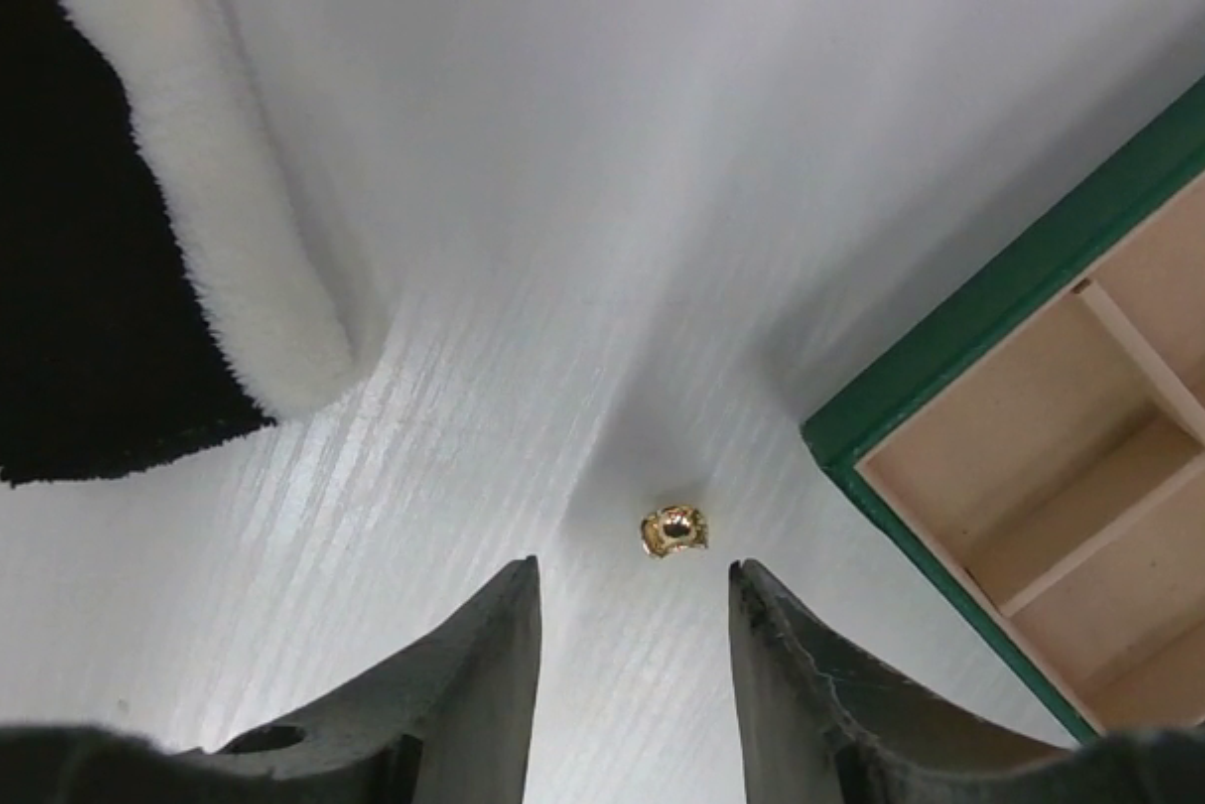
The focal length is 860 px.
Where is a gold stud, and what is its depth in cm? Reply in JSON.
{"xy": [677, 527], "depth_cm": 16.3}
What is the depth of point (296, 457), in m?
0.163
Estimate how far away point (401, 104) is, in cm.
14.2
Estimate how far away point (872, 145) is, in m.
0.143
